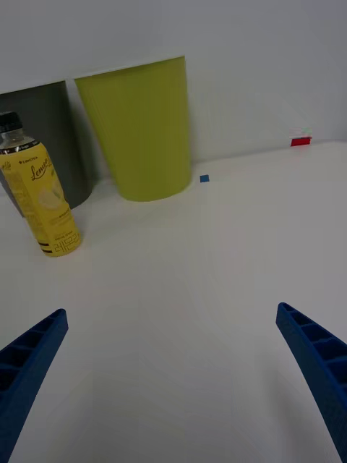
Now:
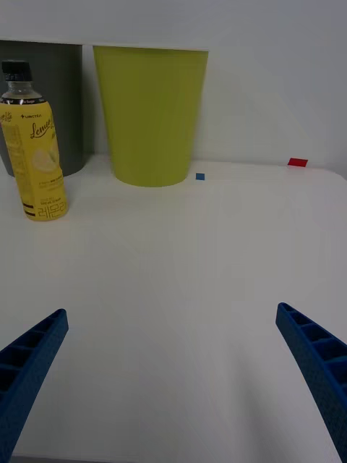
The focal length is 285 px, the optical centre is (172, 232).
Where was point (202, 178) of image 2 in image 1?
[207, 179]
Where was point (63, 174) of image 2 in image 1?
[70, 207]
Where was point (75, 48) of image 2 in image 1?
[59, 85]
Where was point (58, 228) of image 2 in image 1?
[76, 260]
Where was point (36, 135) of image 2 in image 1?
[36, 176]
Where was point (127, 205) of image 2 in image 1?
[138, 223]
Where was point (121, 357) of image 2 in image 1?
[155, 376]
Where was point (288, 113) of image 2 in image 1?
[278, 95]
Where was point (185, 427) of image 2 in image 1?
[231, 439]
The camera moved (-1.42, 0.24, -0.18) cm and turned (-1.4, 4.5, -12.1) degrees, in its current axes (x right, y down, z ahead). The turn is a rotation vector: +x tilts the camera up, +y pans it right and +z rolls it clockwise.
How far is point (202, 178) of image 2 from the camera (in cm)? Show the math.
In image 1: (207, 179)
Lens distortion: small
Corrected for the turn = (207, 179) rotated by (1.4, -4.5, 12.1) degrees = (196, 178)
Parallax in x = 196 - 202 = -6 px, too small to triangulate
Depth by eye ≈ 59.5 cm
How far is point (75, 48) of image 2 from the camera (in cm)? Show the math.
In image 1: (59, 85)
Lens distortion: small
Corrected for the turn = (59, 85) rotated by (1.4, -4.5, 12.1) degrees = (67, 47)
Parallax in x = 67 - 75 = -8 px, too small to triangulate
Depth by eye ≈ 47.2 cm
